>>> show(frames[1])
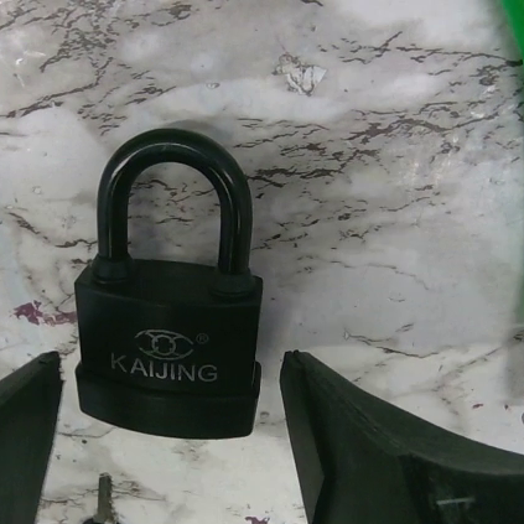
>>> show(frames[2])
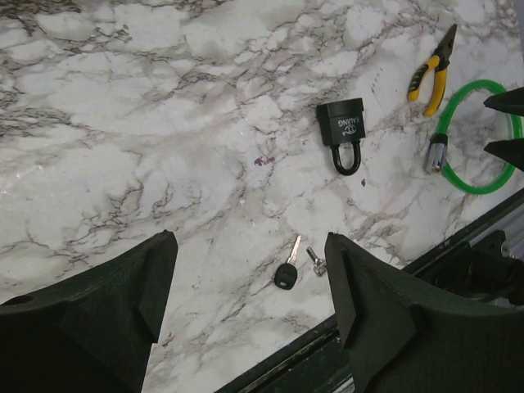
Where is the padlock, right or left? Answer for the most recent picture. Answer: right
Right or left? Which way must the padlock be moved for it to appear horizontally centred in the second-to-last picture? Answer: right
